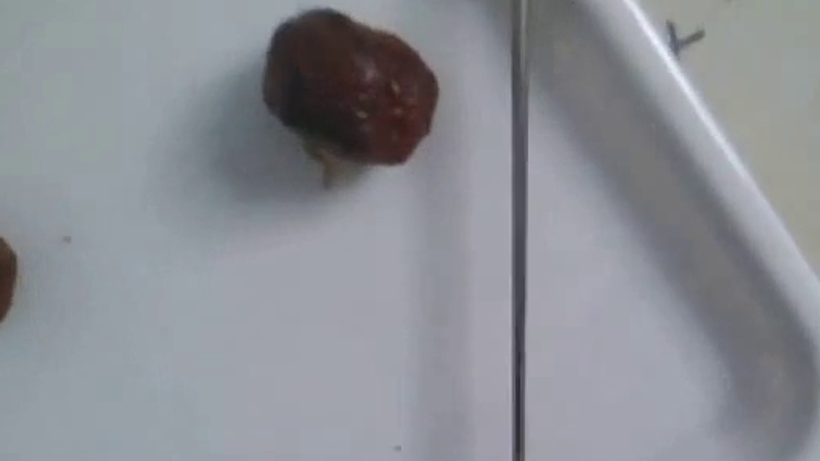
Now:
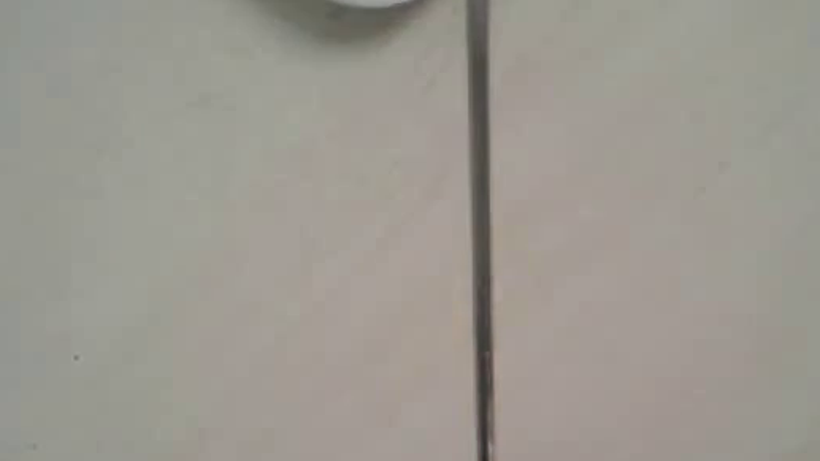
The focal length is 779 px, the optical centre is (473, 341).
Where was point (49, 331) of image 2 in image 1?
out of view
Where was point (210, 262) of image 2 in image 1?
out of view
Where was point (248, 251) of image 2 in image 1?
out of view
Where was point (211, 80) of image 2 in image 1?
out of view
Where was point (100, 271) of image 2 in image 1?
out of view
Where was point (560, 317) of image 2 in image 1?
out of view
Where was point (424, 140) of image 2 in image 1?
out of view
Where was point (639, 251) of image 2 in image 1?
out of view
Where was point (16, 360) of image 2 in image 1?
out of view
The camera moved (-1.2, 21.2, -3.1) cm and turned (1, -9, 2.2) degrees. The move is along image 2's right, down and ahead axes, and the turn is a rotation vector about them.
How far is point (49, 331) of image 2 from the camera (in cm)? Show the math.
In image 1: out of view, so can't triangulate
Estimated depth ≈ 27.3 cm
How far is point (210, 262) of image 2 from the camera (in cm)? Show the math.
In image 1: out of view, so can't triangulate
Estimated depth ≈ 25.5 cm
